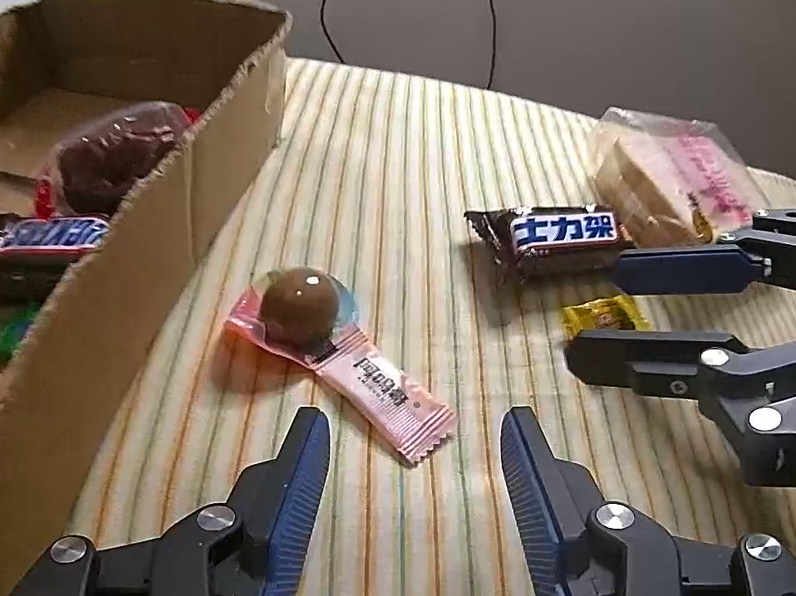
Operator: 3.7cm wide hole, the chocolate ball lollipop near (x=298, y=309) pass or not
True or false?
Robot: true
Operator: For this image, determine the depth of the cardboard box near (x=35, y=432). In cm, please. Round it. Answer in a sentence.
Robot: The range from the camera to the cardboard box near (x=35, y=432) is 8cm.
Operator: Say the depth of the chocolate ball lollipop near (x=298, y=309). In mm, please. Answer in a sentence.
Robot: From where the picture was taken, the chocolate ball lollipop near (x=298, y=309) is about 161mm away.
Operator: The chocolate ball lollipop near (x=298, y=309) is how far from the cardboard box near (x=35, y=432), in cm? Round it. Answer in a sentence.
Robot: The cardboard box near (x=35, y=432) and the chocolate ball lollipop near (x=298, y=309) sit about 9cm from each other.
